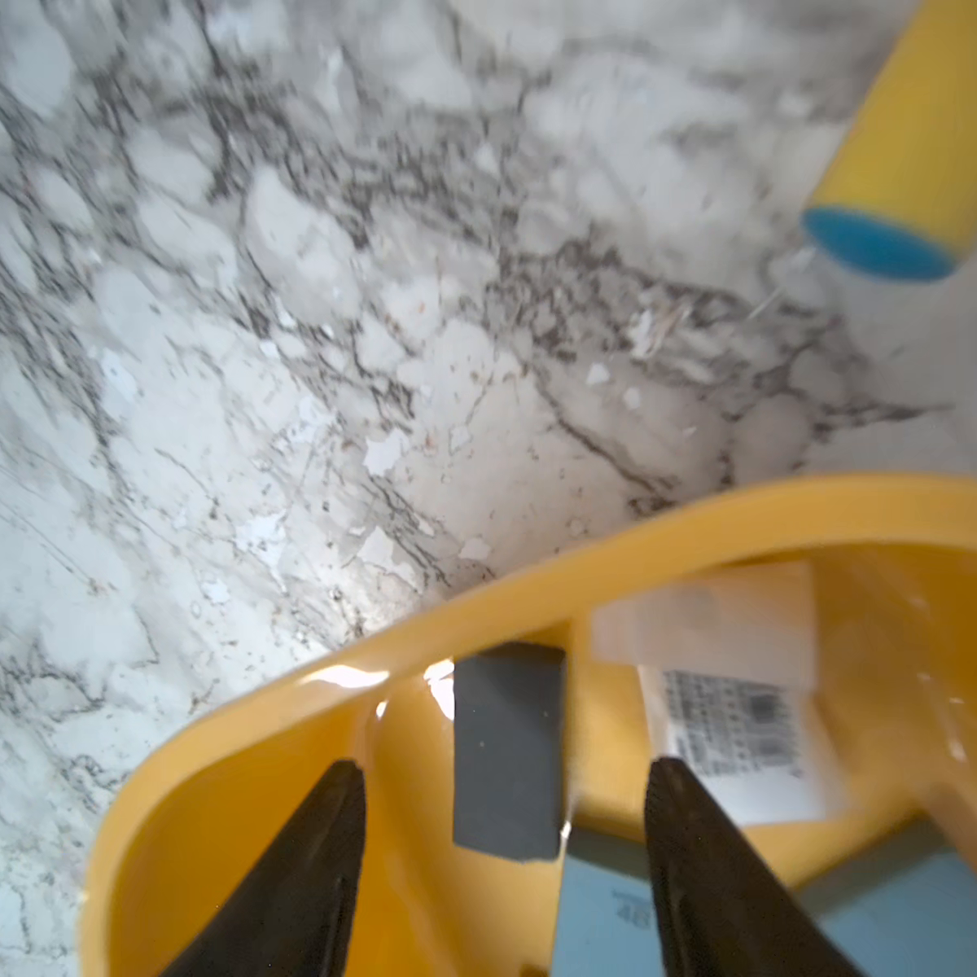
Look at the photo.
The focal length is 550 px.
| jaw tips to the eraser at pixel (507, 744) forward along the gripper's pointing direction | 2.3 cm |
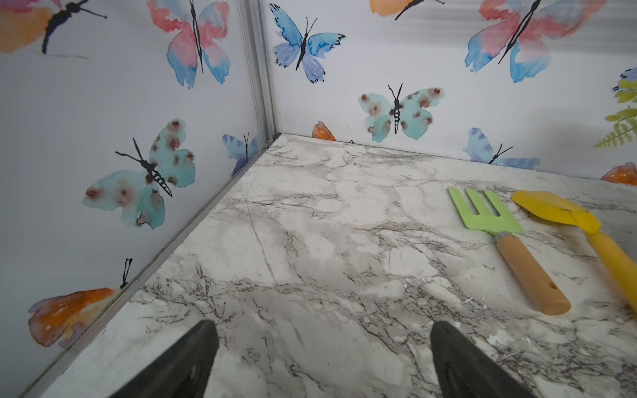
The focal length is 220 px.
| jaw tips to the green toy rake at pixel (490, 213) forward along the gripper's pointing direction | 20.2 cm |
